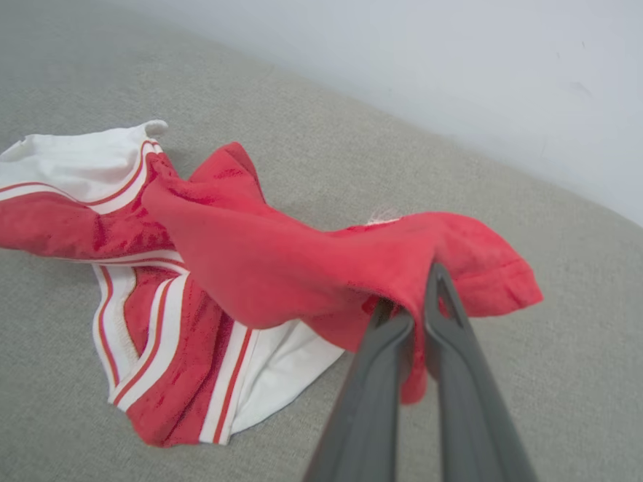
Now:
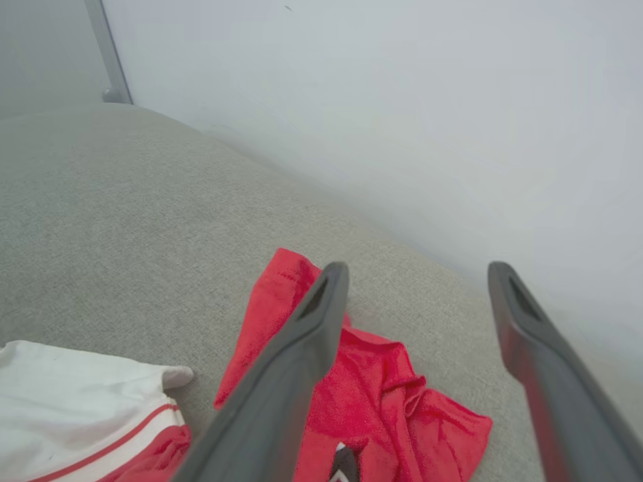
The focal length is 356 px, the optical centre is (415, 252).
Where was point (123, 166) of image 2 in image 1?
[48, 26]
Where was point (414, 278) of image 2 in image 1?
[333, 98]
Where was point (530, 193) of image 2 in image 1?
[419, 31]
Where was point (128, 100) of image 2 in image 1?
out of view
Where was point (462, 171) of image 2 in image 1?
[362, 17]
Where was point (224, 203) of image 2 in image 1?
[157, 49]
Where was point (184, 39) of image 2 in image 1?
out of view
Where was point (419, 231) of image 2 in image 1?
[334, 82]
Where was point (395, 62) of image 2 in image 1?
out of view
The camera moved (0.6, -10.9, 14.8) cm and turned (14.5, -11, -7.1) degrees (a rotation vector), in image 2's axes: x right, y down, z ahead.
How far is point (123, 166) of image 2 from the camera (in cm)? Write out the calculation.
Match in image 1: (48, 26)
Lens distortion: too large to triangulate
Depth by eye ~ 40.1 cm
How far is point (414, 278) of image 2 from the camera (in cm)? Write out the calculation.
Match in image 1: (333, 98)
Lens distortion: small
Corrected for the turn = (333, 98) rotated by (-14.5, 11, 7.1) degrees = (419, 194)
Shift in y = 194 - 278 = -84 px
Pixels from centre = 194 - 252 = -58 px
Depth = (focal length * move down - pixels from centre * move ahead) / shift = (356 * (-10.9) - (-58) * 14.8) / (-84) = (-3880.4 - (-858.4)) / (-84) = -3022 / (-84) = 36.0 cm
